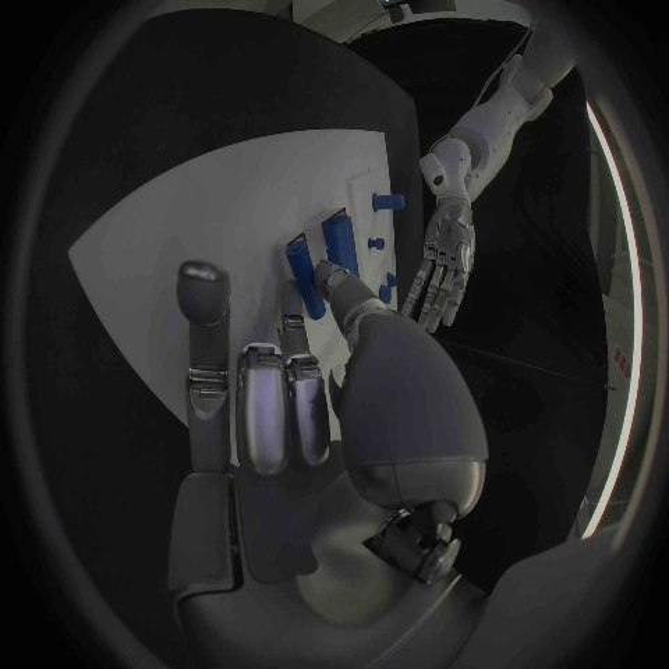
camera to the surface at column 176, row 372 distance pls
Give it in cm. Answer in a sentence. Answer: In camera coordinates, the surface at column 176, row 372 has a depth of 8.9cm.
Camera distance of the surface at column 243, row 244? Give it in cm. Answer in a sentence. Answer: In camera coordinates, the surface at column 243, row 244 has a depth of 11.4cm.
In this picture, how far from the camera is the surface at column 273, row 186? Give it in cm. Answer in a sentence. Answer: Seen from the camera, the surface at column 273, row 186 lies at a depth of 12.2cm.
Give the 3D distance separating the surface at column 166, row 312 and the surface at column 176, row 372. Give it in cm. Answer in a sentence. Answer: The surface at column 176, row 372 lies at a distance from the surface at column 166, row 312 of about 2.9cm.
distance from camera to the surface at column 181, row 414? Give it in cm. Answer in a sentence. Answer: The z-distance from the camera to the surface at column 181, row 414 is 9.3cm.
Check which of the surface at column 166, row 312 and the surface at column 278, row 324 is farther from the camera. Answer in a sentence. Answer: Measured from the camera, the farther of the surface at column 166, row 312 and the surface at column 278, row 324 is the surface at column 278, row 324.
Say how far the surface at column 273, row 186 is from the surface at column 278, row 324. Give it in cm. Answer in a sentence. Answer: Between the surface at column 273, row 186 and the surface at column 278, row 324, the distance is 8.8cm.
